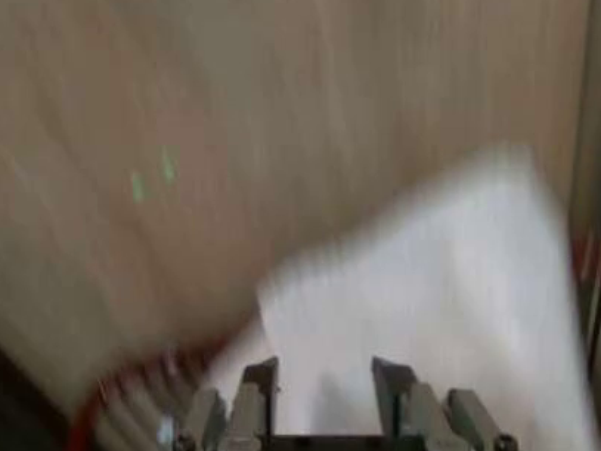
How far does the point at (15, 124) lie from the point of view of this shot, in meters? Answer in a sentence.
The depth of the point at (15, 124) is 0.30 meters.

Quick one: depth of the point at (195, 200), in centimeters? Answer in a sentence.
The z-distance from the camera to the point at (195, 200) is 34 centimeters.

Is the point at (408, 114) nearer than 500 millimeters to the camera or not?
yep

